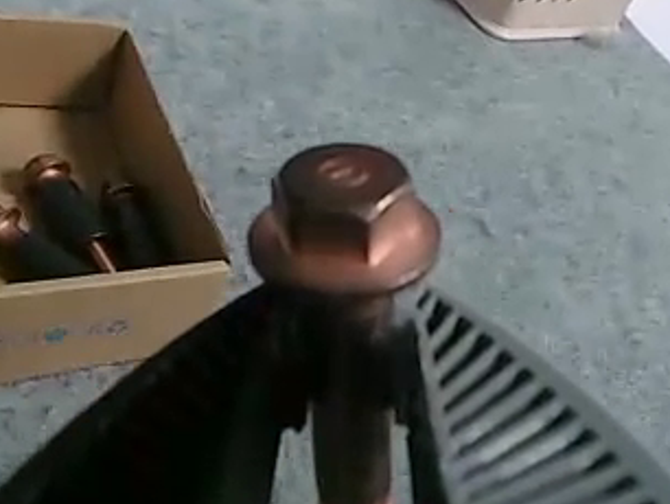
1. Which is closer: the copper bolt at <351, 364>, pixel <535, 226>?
the copper bolt at <351, 364>
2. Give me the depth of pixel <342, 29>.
about 619 millimeters
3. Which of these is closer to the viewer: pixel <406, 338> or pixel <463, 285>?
pixel <406, 338>
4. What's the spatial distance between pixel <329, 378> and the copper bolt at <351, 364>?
about 4 millimeters
